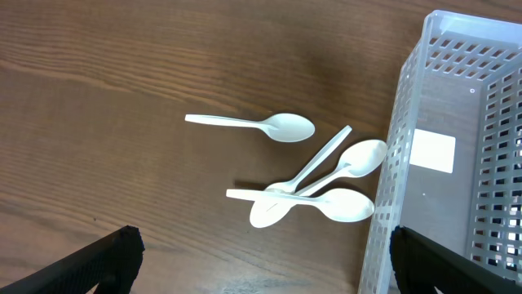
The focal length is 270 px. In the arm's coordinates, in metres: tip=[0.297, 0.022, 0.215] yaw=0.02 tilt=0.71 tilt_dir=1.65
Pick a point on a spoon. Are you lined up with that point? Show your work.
Spoon: pixel (287, 126)
Spot straight below the gripper: (271, 224)
Offset right in the image ≈ 0.020 m
Offset up in the image ≈ 0.118 m
Image right, in the arm's axes = (cos(yaw), sin(yaw)) = (cos(0.02), sin(0.02)) = (1.000, 0.020)
Image up, in the arm's axes = (-sin(yaw), cos(yaw)) = (-0.020, 1.000)
Move = offset right * image right + offset up * image up = 0.020 * (1.000, 0.020) + 0.118 * (-0.020, 1.000) = (0.018, 0.118) m
Goal = tip + move = (0.297, 0.022) + (0.018, 0.118) = (0.315, 0.140) m
Length of the move = sqrt(0.018^2 + 0.118^2) = 0.119 m
Lined up (within 0.02 m)? 0.119 >= 0.02, so no
